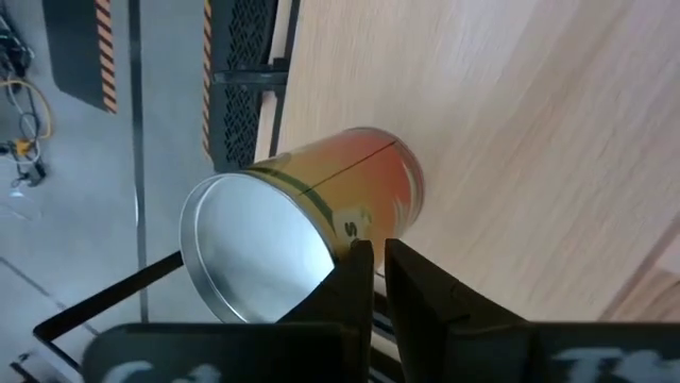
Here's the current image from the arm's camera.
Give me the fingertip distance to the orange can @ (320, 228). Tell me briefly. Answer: The gap from the gripper tips to the orange can @ (320, 228) is around 2.1 centimetres.
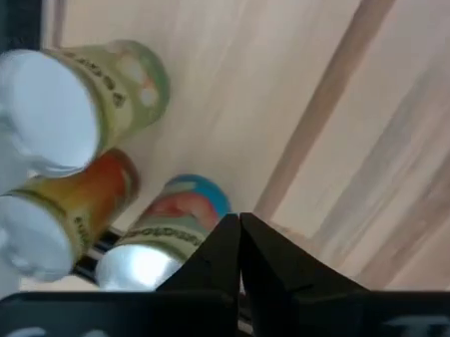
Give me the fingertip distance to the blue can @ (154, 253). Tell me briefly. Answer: The gap from the gripper tips to the blue can @ (154, 253) is around 9.4 centimetres.
